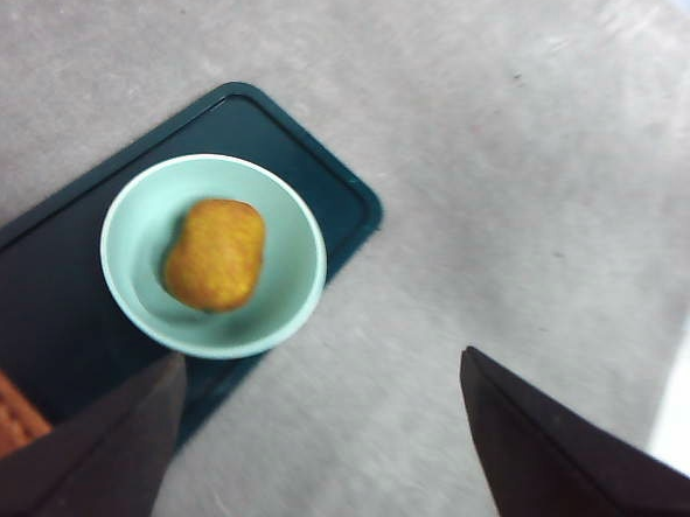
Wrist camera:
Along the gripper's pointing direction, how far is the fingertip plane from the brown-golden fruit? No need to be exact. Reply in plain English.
Something like 176 millimeters.
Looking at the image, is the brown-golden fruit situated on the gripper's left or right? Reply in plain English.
I'd say left.
